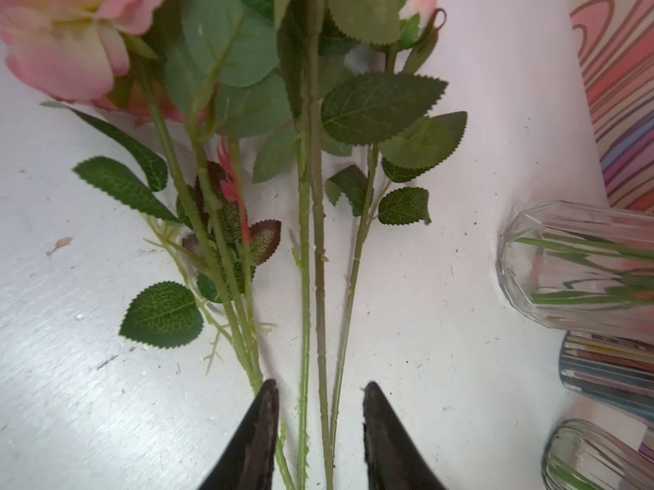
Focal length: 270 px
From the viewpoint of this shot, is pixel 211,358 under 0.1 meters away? no
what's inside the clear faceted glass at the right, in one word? stems
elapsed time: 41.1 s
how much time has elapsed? 41.1 seconds have elapsed.
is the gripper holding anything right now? nothing, it looks open
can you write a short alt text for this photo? artificial flowers with long green stems lie on a white surface near some clear glass containers.
